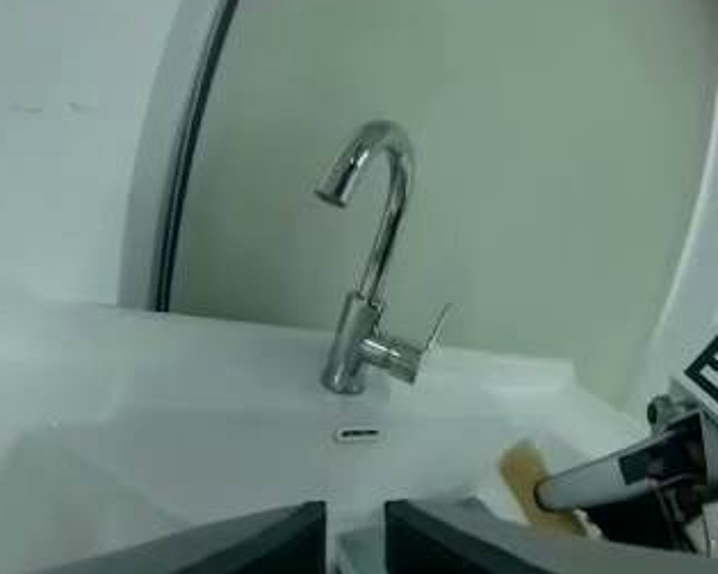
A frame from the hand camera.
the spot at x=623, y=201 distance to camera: 79.8 cm
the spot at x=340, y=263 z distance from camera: 56.4 cm
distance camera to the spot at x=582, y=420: 50.9 cm
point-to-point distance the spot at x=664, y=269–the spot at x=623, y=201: 40.6 cm
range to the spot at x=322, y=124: 50.9 cm
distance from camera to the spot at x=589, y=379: 91.7 cm
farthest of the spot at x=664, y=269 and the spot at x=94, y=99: the spot at x=664, y=269
